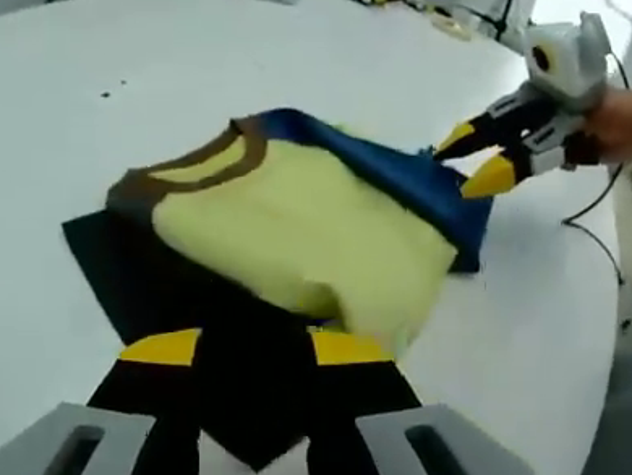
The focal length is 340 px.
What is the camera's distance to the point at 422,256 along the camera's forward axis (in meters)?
0.25

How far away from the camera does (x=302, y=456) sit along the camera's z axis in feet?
0.52

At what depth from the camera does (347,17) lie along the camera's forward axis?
805 millimetres

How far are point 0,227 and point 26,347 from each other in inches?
3.98

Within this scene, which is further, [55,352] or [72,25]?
[72,25]

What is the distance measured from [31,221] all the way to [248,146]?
0.19 meters

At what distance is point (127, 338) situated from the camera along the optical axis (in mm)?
165

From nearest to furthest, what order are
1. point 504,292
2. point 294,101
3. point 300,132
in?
1. point 504,292
2. point 300,132
3. point 294,101

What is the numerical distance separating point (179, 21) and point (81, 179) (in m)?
0.46

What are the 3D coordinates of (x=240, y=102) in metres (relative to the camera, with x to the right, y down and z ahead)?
(-0.082, -0.148, 0.354)

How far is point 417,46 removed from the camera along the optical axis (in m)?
0.76

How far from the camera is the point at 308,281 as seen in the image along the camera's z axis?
190 millimetres

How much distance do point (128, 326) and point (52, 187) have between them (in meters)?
0.14

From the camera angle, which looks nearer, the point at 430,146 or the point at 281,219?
the point at 281,219

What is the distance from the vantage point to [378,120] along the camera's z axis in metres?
0.41

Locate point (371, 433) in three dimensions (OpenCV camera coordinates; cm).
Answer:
(1.3, 4.2, 6.4)

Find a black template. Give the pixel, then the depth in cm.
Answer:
(138, 274), 19.1 cm

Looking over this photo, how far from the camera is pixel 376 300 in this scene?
202 millimetres
